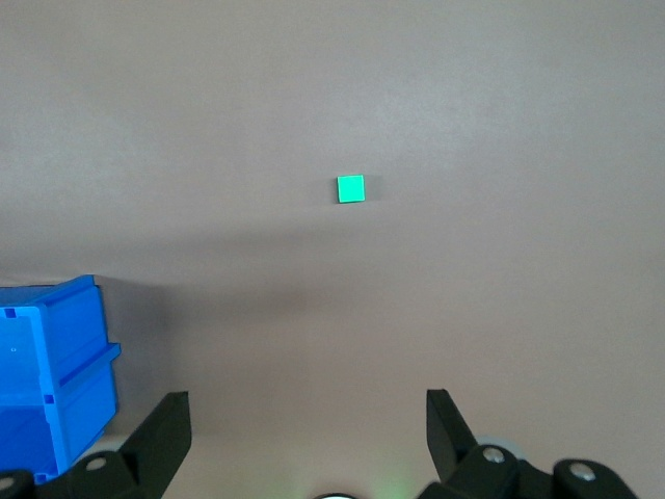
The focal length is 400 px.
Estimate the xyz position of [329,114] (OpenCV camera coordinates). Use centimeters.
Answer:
(-0.7, -19.1, 56.3)

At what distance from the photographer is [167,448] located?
0.130 m

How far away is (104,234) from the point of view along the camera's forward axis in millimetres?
617

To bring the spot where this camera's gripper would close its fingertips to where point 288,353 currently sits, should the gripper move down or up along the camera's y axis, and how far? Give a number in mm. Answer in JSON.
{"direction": "down", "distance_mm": 106}

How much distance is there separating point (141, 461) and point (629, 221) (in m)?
0.676

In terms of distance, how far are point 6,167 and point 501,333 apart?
2.612ft

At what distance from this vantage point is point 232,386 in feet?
2.184

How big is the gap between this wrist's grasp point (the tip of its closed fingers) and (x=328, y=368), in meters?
0.504

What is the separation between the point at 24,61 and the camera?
0.565 m

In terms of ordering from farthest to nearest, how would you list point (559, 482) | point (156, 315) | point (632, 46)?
1. point (156, 315)
2. point (632, 46)
3. point (559, 482)

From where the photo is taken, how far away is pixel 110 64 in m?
0.561

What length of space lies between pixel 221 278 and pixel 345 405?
291 millimetres

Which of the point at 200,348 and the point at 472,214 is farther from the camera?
the point at 200,348

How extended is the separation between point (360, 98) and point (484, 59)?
174mm

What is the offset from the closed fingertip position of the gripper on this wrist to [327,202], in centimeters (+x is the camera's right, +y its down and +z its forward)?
(0.0, -13.1, 42.7)

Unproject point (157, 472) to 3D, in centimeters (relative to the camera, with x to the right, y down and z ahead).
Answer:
(-5.5, 6.8, 12.2)

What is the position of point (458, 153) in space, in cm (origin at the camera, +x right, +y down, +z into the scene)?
(17.5, -13.8, 56.7)

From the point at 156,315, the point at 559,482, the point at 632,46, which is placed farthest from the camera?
the point at 156,315

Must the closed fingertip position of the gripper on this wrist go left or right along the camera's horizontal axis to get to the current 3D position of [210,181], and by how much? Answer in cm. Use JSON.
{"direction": "left", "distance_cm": 17.3}

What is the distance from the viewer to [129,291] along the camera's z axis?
2.087ft

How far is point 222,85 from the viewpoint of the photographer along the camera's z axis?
1.841 feet

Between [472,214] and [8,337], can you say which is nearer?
[472,214]

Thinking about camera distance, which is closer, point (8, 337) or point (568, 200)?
point (568, 200)

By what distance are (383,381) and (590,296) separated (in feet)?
1.123

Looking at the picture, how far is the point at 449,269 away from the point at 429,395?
1.576 feet

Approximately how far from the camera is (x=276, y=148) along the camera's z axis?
1.893 ft

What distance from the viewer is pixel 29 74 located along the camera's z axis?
0.569 metres
